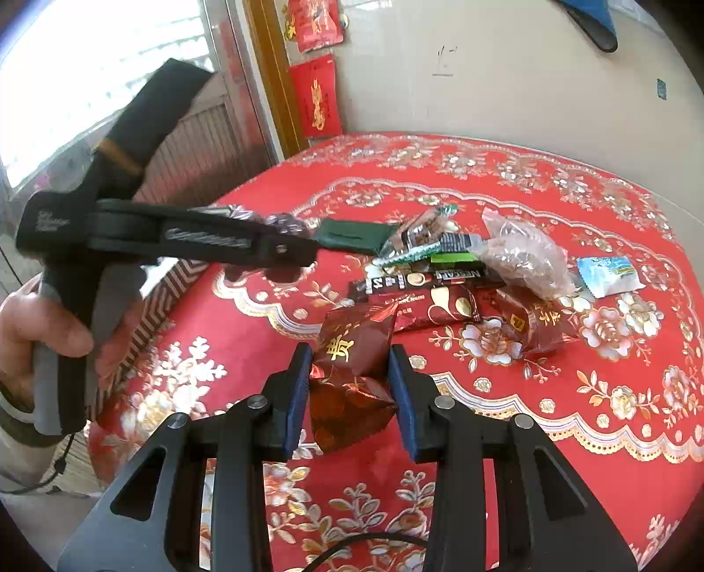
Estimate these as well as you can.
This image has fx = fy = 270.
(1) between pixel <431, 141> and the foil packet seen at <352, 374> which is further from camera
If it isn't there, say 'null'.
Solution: Pixel <431, 141> is farther.
